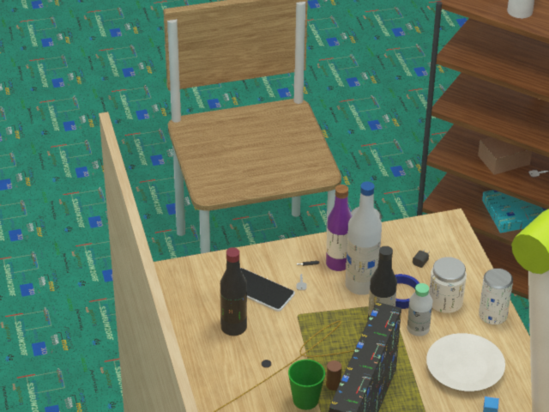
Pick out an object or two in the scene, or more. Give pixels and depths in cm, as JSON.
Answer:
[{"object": "can", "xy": [495, 296], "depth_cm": 348.1}]

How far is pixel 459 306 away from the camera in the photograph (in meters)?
3.568

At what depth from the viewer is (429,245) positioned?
3745 millimetres

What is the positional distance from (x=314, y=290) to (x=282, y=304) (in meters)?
0.092

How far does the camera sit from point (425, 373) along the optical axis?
3.430m

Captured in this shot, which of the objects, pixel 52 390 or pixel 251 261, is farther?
pixel 52 390

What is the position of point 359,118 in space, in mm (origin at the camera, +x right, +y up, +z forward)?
(298, 304, 5420)

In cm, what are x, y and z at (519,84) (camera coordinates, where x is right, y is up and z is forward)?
(67.9, 33.6, 430.7)

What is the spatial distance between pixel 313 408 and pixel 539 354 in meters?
0.564

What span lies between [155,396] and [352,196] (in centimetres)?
201.5

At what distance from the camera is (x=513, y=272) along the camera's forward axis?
15.814ft

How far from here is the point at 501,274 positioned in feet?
11.464

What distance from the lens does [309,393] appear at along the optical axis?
3.300 metres

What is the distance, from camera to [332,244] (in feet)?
11.889

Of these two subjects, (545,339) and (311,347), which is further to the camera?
(311,347)

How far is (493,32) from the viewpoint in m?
4.495

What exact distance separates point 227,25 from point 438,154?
2.453 ft

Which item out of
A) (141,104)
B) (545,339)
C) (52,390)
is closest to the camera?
(545,339)
